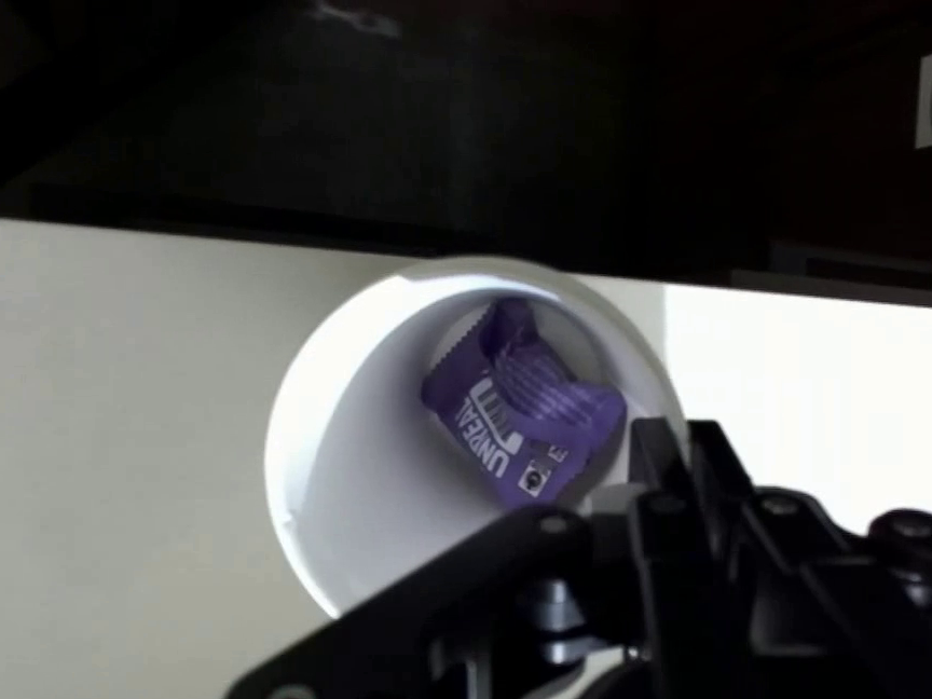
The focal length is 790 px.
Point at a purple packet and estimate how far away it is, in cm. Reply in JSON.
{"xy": [524, 415], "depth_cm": 23.0}
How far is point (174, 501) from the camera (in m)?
0.258
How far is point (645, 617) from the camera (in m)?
0.094
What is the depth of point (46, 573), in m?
0.243
